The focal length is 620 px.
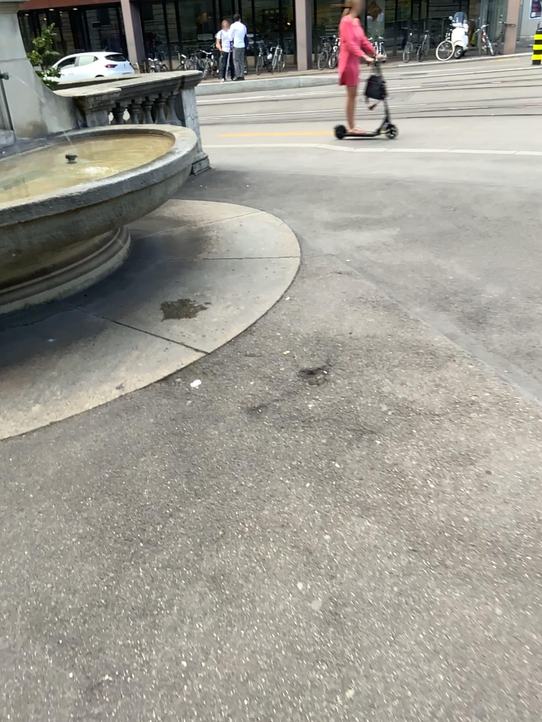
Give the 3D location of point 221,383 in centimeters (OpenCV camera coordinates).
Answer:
(-24, 11, 298)

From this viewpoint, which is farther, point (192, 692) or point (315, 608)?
point (315, 608)

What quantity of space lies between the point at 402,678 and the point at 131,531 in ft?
3.24

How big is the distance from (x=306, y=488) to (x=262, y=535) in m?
0.28

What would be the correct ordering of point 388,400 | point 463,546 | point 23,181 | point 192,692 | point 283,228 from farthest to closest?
1. point 283,228
2. point 23,181
3. point 388,400
4. point 463,546
5. point 192,692

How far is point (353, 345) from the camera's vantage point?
3.25 m

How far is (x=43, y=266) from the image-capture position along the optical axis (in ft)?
12.6

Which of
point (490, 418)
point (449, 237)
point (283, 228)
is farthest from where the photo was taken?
point (283, 228)

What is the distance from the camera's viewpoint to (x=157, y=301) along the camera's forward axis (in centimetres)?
386

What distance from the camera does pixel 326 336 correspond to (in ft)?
11.0

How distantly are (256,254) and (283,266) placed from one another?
30 centimetres

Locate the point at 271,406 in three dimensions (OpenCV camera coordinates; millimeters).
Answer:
(2, 203, 2782)

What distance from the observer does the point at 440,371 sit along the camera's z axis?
2951mm

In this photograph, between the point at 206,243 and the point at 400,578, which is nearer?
the point at 400,578

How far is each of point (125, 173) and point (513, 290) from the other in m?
2.39

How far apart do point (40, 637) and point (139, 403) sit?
122 cm

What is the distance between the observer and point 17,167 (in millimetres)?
4512

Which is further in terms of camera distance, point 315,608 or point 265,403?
point 265,403

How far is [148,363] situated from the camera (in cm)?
318

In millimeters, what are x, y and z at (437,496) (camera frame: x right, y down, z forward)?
(583, 476, 2193)

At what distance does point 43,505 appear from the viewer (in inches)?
88.9

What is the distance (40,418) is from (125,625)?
1.25 metres

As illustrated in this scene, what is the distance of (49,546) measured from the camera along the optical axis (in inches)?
82.0
